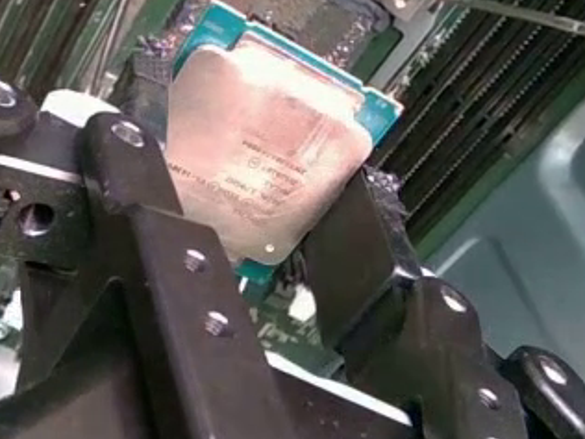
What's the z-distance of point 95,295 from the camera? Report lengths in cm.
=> It's about 8.8cm away.
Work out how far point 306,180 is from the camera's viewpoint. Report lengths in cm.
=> Close to 14.9cm.
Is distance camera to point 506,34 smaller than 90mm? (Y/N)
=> N
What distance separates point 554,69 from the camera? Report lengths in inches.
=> Looks like 8.6in.
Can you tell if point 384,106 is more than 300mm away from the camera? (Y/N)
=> N
